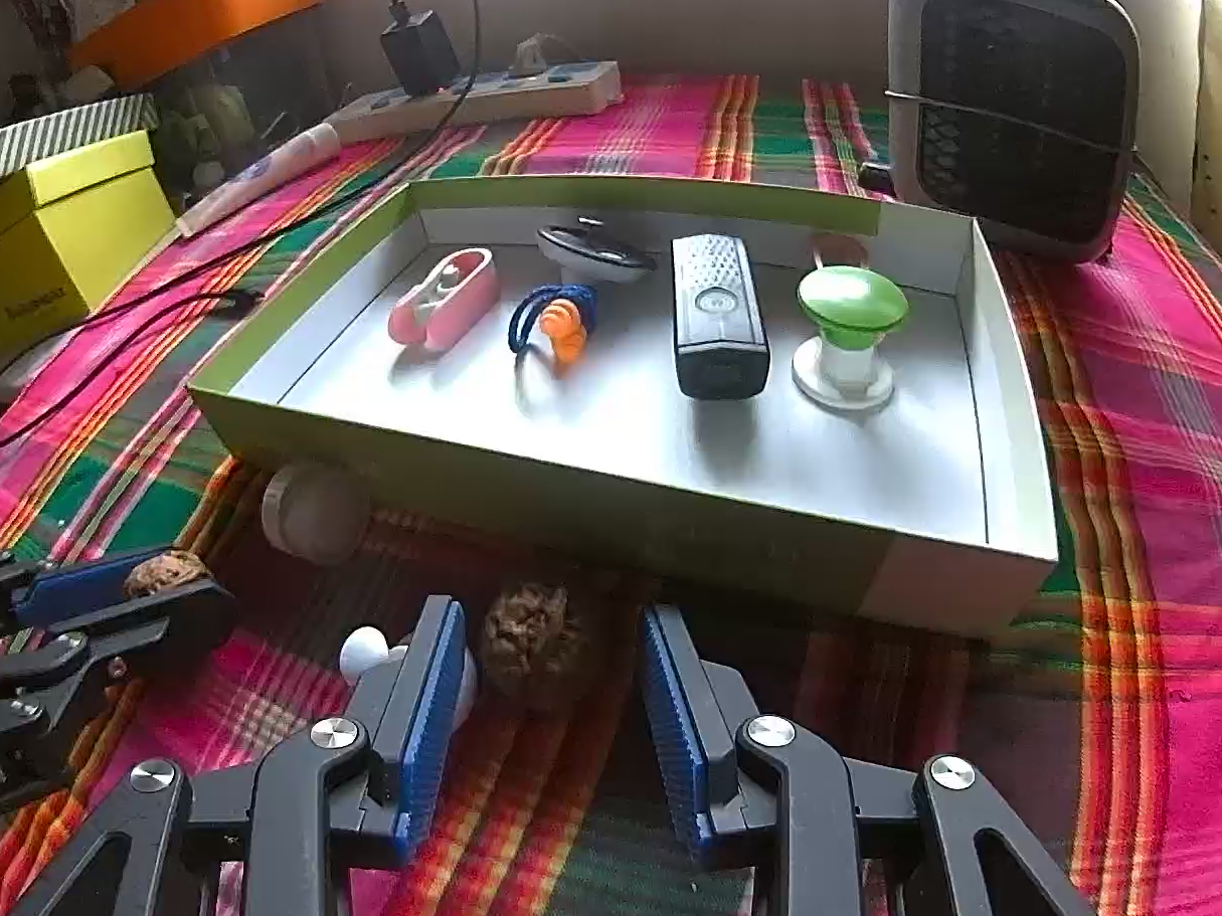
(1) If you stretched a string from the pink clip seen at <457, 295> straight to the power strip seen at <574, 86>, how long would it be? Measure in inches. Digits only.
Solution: 10.6
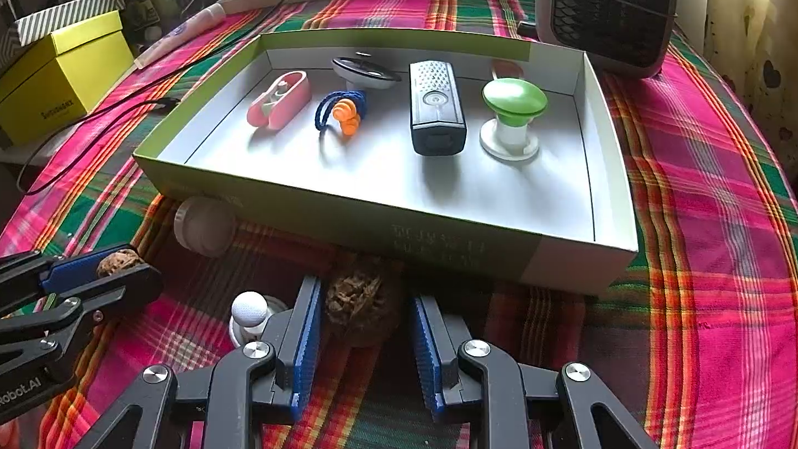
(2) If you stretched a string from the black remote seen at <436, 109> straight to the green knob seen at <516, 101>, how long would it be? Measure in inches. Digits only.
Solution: 1.6
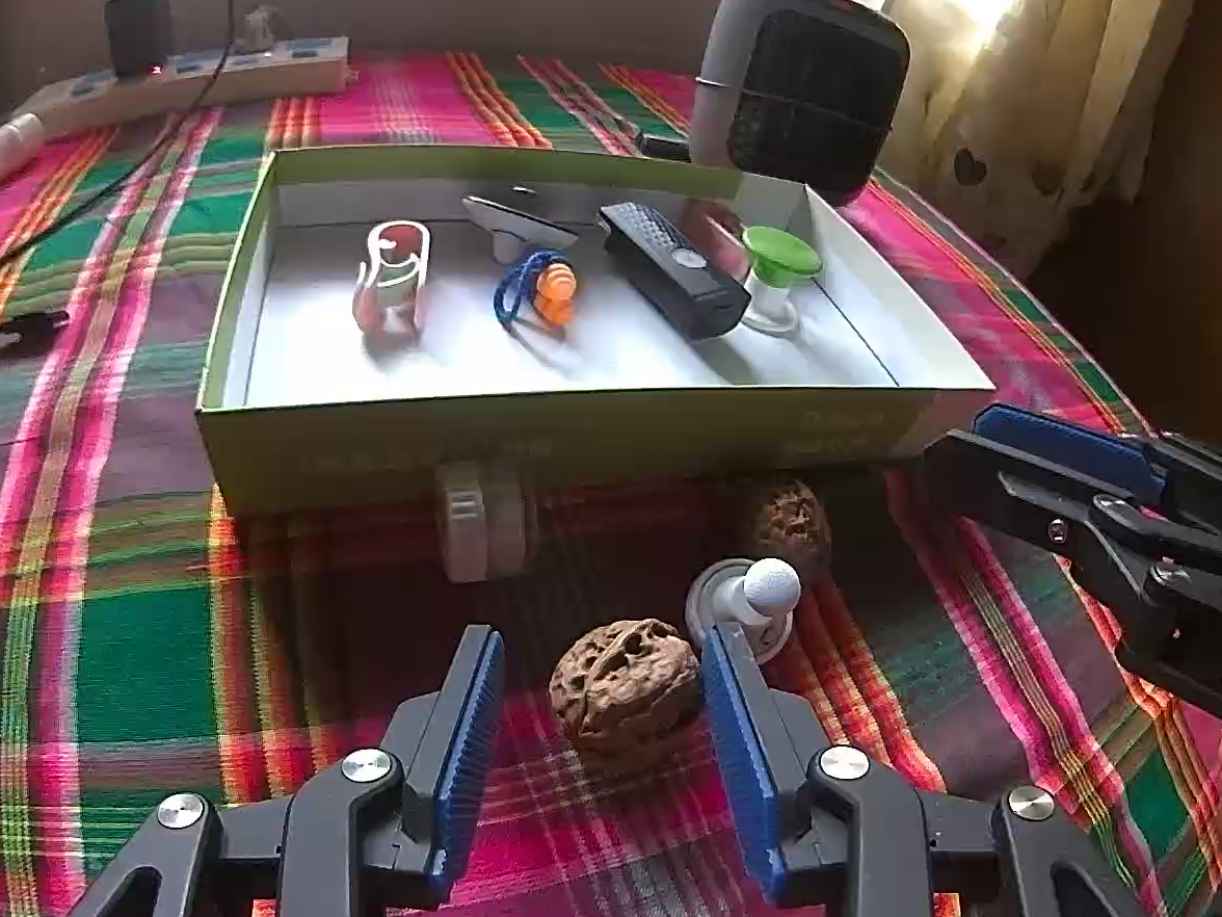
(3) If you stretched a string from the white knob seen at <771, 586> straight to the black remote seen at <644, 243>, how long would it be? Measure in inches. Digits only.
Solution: 5.7
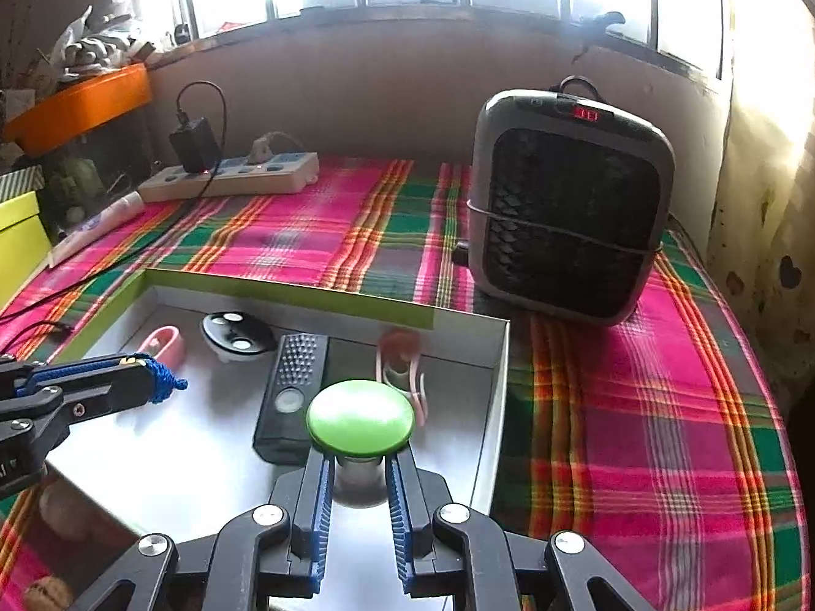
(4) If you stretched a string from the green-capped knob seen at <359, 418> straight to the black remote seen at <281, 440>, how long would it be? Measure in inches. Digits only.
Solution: 2.1
